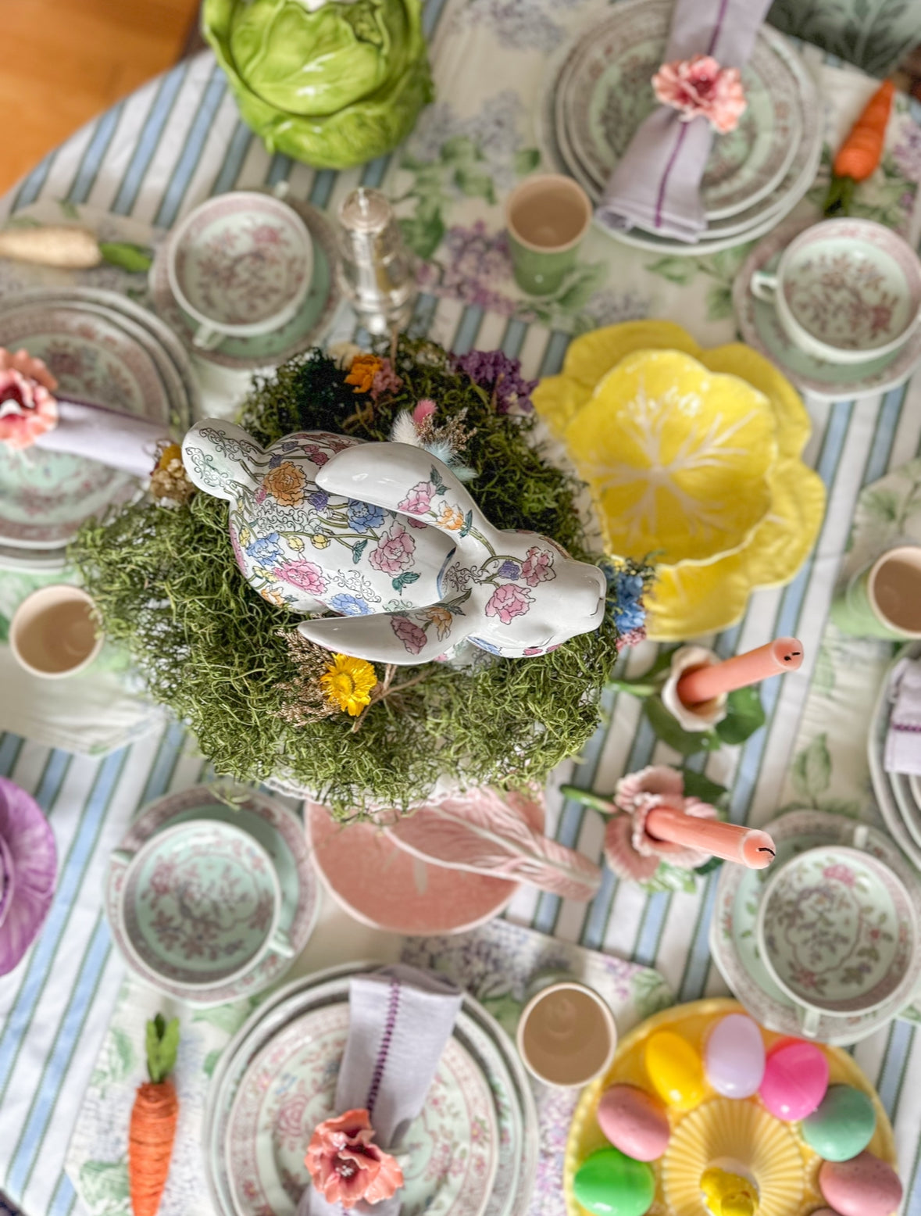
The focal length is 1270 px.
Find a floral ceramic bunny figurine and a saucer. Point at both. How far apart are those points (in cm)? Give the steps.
Floral ceramic bunny figurine: at (387, 547), depth ~ 70.0 cm
Saucer: at (277, 849), depth ~ 95.2 cm
Gap across the image ~ 23.4 cm
Depth gap = 95.2 - 70.0 = 25.2 cm
Total distance = sqrt(gap across the image**2 + depth gap**2) = sqrt(23.4**2 + 25.2**2) = 34.4 cm
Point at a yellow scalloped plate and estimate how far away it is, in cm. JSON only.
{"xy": [787, 479], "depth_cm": 98.8}
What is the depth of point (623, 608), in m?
0.795
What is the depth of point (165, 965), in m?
0.928
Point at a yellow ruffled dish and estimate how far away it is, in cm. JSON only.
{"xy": [636, 465], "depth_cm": 97.7}
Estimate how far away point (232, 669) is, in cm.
76.0
